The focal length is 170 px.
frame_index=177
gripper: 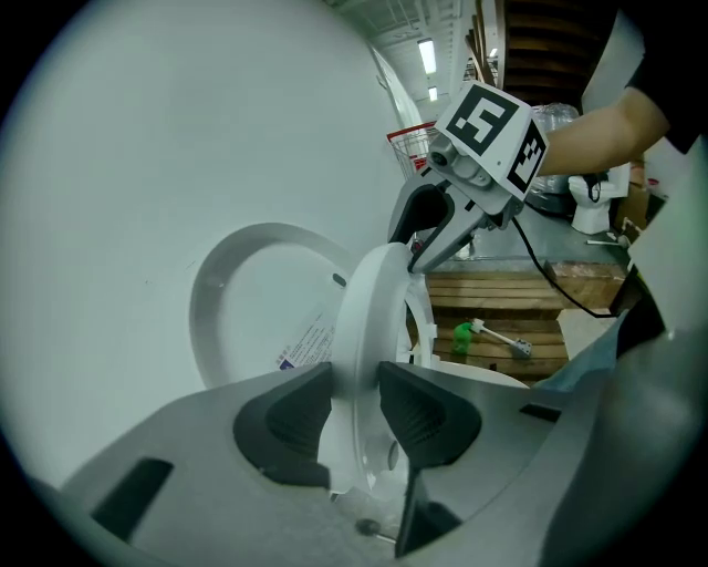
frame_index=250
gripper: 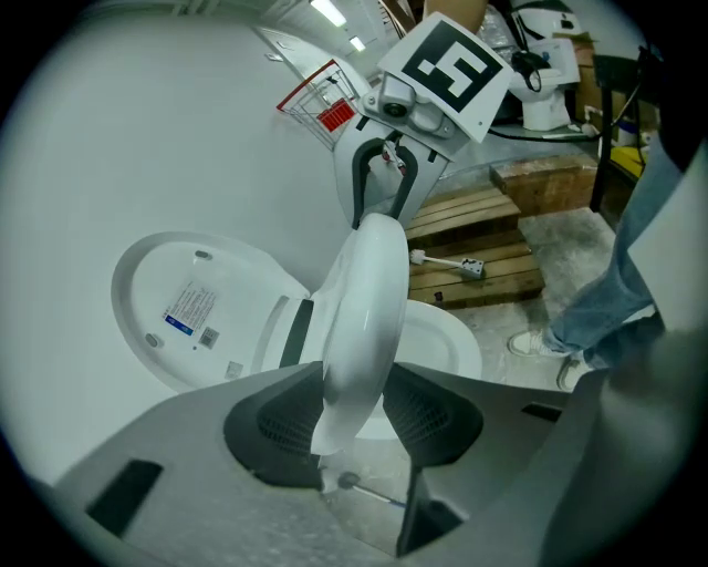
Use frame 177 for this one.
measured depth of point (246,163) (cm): 24.1
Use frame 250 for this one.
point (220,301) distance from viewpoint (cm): 39.4
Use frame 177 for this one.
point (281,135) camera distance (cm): 29.6
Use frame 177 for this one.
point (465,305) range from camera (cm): 90.7
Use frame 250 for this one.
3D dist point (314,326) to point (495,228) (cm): 94.2
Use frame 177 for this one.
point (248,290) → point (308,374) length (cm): 19.3
